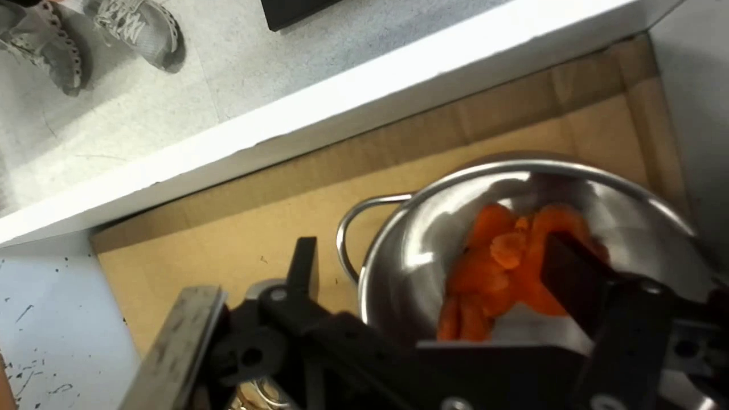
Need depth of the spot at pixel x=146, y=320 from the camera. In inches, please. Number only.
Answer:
11.2
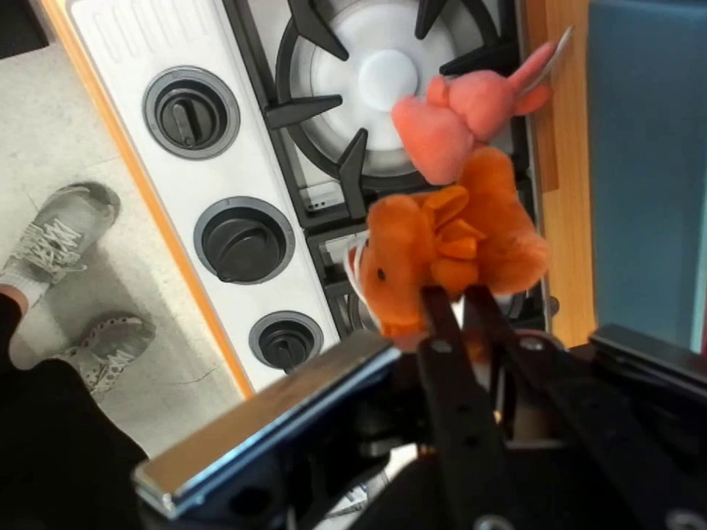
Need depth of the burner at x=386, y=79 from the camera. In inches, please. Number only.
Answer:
10.6
